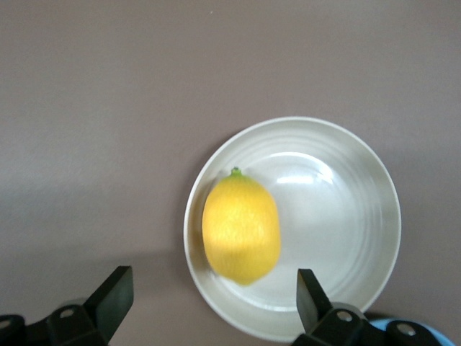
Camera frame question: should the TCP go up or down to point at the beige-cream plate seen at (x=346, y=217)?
up
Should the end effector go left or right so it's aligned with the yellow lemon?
right
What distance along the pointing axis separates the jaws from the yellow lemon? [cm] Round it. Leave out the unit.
4
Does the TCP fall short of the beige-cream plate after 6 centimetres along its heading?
yes
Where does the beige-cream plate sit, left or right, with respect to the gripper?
right
